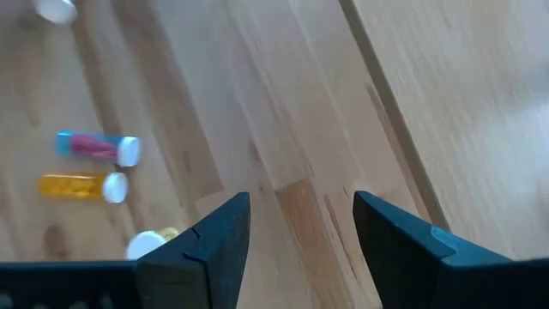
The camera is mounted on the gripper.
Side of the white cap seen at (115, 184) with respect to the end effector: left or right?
left
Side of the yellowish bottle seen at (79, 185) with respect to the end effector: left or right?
left
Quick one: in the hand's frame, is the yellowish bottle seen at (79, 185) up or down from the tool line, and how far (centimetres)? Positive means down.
5.5
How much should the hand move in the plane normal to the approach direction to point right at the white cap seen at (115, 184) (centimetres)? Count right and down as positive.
-15.2, 5.1
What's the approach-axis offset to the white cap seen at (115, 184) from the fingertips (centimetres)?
11.7
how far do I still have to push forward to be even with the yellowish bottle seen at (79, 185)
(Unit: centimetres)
11.9
